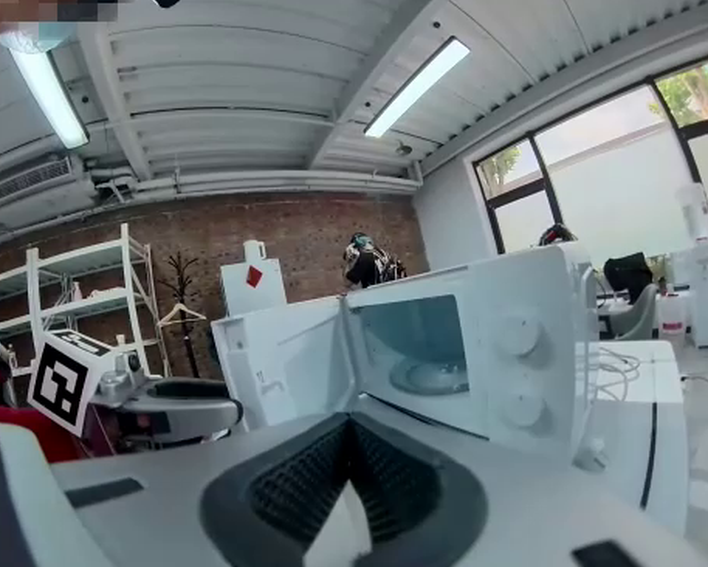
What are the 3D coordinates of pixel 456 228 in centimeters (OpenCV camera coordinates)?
(148.6, -81.3, 324.4)

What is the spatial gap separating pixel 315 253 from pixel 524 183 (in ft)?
9.216

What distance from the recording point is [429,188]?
3502 millimetres

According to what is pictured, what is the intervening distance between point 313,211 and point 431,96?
6.260 feet

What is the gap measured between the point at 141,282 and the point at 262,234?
4.647ft

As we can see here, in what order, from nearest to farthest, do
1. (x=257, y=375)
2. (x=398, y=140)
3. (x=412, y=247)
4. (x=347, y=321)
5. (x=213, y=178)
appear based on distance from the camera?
1. (x=257, y=375)
2. (x=347, y=321)
3. (x=213, y=178)
4. (x=398, y=140)
5. (x=412, y=247)

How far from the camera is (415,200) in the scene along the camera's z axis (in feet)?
12.424

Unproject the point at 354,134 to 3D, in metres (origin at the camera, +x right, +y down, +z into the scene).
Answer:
(0.003, -1.755, 2.518)

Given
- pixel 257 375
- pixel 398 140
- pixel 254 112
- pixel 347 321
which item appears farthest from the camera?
pixel 398 140

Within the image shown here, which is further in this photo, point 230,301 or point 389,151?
point 389,151

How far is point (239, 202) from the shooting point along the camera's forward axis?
254.7 centimetres

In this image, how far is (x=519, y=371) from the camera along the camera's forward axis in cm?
18.7

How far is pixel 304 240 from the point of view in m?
2.851

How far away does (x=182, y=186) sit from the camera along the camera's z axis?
6.654ft

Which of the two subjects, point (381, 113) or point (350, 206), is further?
point (350, 206)

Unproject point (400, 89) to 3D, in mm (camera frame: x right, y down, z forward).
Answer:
(368, -1550, 1568)

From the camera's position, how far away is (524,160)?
2.429m

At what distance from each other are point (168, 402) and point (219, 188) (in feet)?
8.869

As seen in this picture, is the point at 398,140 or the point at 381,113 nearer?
the point at 381,113

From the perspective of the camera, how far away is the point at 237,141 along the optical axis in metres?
2.142

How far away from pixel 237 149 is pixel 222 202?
62.0 centimetres

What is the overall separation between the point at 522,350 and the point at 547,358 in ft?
0.081

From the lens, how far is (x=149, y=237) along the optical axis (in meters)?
2.027
